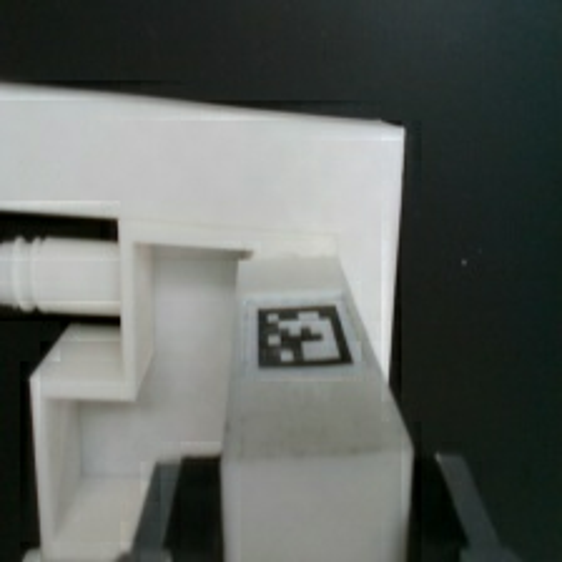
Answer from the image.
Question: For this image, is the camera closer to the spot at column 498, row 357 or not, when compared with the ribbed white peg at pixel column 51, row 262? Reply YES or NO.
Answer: NO

